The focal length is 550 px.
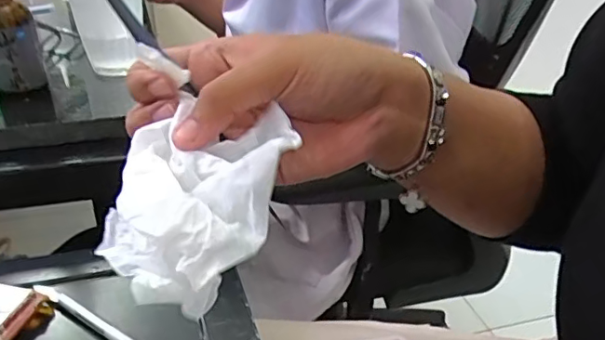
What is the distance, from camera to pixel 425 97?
0.28 meters

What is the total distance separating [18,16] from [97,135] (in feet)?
0.40

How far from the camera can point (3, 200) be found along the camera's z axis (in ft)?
1.30

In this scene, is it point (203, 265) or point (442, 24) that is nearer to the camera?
point (203, 265)

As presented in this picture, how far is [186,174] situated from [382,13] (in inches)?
15.57

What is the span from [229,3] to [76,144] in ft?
1.17

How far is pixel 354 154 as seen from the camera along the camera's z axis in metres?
0.27

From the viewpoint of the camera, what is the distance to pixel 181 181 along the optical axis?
225mm

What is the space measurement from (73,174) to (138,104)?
0.597 ft

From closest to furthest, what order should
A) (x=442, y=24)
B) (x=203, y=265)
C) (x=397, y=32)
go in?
(x=203, y=265) < (x=397, y=32) < (x=442, y=24)

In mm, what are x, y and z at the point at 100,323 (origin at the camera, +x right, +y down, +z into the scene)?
(-120, 92, 319)

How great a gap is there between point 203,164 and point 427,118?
0.385ft

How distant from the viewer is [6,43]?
439 millimetres

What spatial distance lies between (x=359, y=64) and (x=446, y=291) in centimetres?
61.9

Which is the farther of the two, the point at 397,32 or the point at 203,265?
the point at 397,32

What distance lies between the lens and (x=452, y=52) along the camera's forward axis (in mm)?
643

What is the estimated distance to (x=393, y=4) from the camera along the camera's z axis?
561 millimetres

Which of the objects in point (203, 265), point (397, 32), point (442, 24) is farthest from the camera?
point (442, 24)

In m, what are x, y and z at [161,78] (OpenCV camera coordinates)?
(-0.061, -0.039, 0.244)

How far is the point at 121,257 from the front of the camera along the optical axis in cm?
22.9

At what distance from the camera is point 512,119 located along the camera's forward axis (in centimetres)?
32.0

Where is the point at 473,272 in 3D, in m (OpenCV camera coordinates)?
(0.247, 0.151, 0.798)
